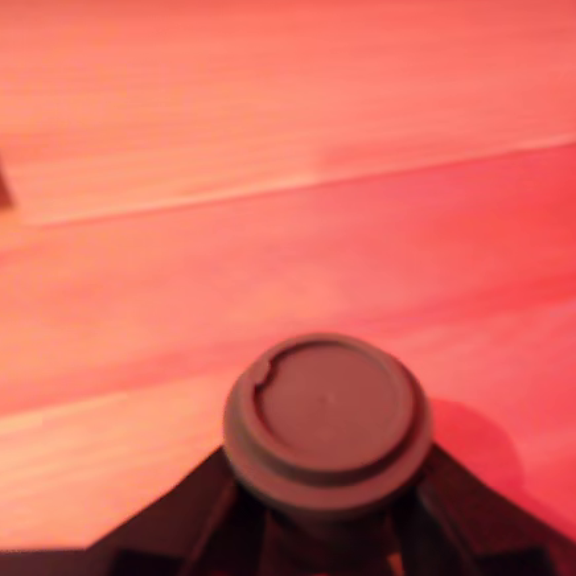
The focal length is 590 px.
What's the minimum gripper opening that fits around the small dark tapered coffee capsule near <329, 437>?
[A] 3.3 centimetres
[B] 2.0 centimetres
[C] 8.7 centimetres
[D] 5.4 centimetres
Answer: A
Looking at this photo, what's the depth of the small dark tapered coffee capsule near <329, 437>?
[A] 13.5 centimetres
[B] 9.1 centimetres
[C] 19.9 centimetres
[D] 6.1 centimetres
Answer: B
